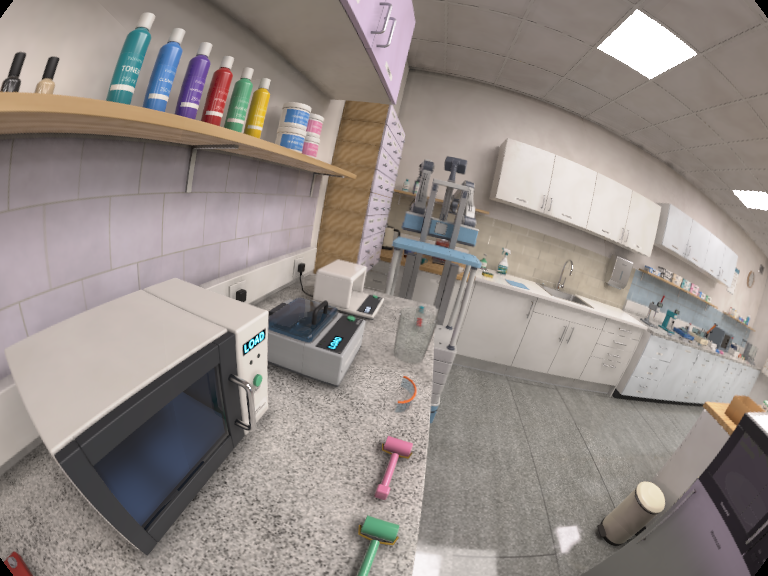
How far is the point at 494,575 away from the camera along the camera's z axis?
740 millimetres

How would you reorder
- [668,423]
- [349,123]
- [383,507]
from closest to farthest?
[383,507]
[349,123]
[668,423]

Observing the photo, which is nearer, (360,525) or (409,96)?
(360,525)

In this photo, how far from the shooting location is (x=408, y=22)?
831 millimetres

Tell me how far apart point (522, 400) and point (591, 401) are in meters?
0.963

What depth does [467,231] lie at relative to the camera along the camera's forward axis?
1832 millimetres

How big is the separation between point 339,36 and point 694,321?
5272mm

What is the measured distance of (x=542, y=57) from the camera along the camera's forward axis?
147.8cm

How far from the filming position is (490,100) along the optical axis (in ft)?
7.731

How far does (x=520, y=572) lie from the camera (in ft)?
2.411

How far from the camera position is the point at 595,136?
220.0 centimetres

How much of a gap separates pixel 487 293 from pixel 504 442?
1.244 m

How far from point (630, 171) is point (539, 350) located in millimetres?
2391

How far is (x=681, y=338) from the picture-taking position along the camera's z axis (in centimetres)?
194.7

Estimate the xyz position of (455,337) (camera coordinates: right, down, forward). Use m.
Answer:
(0.411, 0.285, 1.576)

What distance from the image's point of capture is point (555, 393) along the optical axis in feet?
7.740

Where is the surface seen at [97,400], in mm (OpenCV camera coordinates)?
(-289, 113, 163)

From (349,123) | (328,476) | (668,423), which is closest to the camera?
(328,476)

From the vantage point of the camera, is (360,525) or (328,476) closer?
(360,525)

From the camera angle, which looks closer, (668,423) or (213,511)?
(213,511)

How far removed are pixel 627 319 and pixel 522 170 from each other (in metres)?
1.883

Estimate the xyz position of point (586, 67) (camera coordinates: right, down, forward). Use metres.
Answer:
(1.592, -1.733, 1.324)

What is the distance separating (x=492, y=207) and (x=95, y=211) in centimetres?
295.7
